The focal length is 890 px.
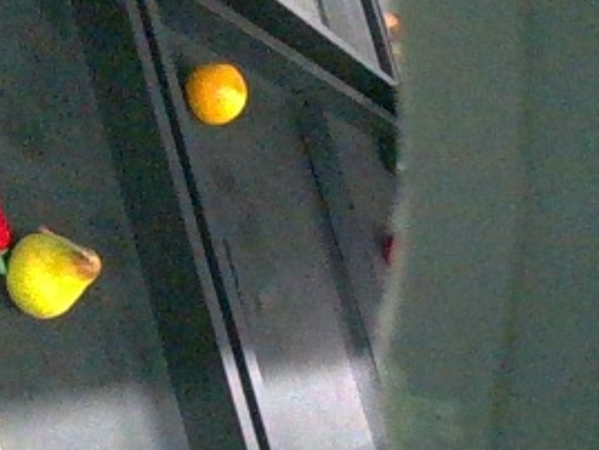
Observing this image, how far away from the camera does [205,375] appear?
3.020 feet

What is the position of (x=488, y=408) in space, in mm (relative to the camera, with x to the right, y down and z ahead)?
(13, 13, 59)

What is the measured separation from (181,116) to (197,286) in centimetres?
20.1

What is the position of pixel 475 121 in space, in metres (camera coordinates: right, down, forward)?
(0.011, -0.006, 0.057)

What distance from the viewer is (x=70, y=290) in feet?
2.465

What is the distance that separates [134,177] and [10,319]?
26.6cm

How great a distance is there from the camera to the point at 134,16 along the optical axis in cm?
100.5

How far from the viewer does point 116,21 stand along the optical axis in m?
0.997

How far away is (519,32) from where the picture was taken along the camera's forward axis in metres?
0.054

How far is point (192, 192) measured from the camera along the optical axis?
989 millimetres

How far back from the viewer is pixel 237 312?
973 mm

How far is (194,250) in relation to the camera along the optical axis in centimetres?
94.2

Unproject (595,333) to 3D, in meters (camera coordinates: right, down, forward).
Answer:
(0.019, 0.007, 0.055)

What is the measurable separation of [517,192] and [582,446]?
1.7 cm

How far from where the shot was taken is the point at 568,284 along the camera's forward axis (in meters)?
0.055

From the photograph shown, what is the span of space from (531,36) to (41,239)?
739 mm
